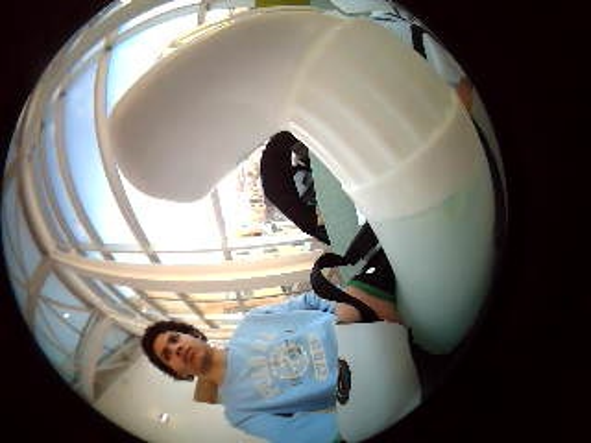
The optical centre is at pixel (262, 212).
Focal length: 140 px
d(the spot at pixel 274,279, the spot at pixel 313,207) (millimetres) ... 995
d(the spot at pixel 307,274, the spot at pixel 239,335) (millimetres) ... 1099
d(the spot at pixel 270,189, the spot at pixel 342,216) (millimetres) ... 508
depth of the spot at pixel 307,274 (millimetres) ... 1381
